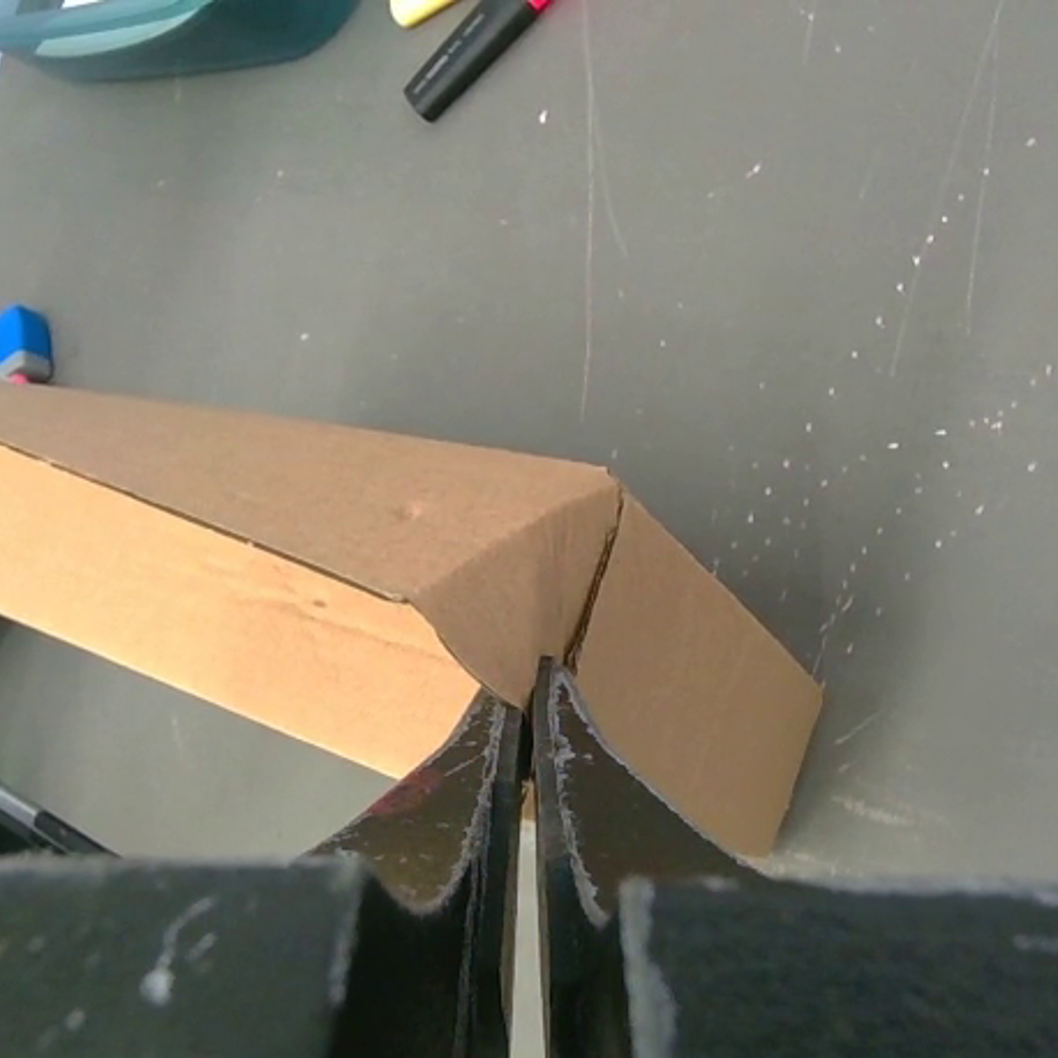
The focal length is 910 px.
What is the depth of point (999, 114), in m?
0.316
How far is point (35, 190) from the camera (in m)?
0.620
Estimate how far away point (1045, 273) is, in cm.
30.0
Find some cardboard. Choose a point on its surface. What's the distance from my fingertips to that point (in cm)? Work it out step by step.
Where the fingertips would meet: pixel (531, 685), depth ≈ 14.9 cm
Cardboard: pixel (382, 622), depth ≈ 17.7 cm
Forward = object depth − fingertip depth = 17.7 − 14.9 = 2.8 cm
Right of the fingertips ≈ -3.0 cm
Down from the fingertips ≈ -0.8 cm
Total distance = √(forward² + right² + down²) = √(2.8² + (-3.0)² + (-0.8)²) = 4.2 cm
